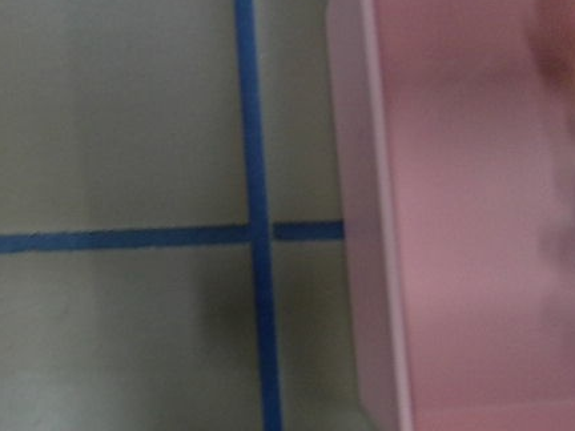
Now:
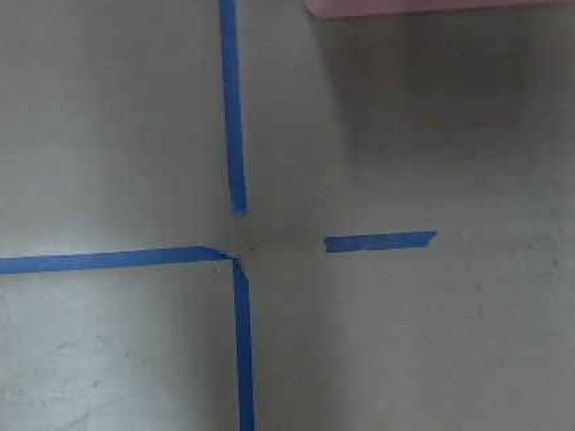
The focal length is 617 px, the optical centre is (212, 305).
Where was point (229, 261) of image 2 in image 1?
out of view
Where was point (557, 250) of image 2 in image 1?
out of view
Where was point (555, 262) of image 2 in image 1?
out of view
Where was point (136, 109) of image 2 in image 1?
out of view
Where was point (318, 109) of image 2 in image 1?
out of view
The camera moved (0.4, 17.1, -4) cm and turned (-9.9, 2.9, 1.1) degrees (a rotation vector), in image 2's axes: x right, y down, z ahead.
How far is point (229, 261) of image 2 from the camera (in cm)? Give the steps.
In image 1: out of view, so can't triangulate
Estimated depth ≈ 40.7 cm
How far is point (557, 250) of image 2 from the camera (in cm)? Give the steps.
In image 1: out of view, so can't triangulate
Estimated depth ≈ 41.7 cm
